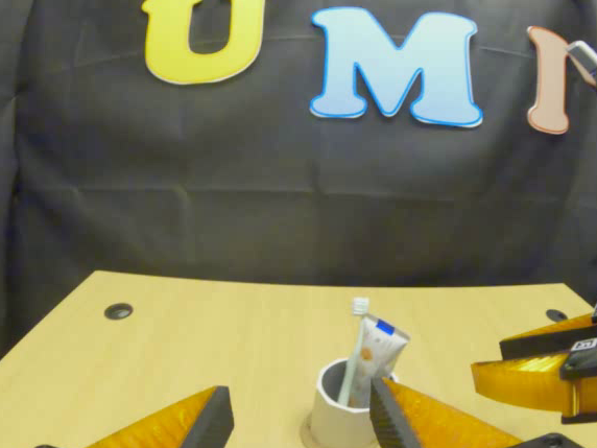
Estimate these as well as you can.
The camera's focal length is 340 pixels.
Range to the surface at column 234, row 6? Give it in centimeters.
70.8 cm
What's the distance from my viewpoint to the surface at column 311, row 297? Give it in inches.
29.7 in
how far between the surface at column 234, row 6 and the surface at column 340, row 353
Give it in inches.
38.3 in
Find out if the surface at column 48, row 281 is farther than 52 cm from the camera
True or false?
true
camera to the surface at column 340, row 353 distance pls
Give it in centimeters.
55.3 cm
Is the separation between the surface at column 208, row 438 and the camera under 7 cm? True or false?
false
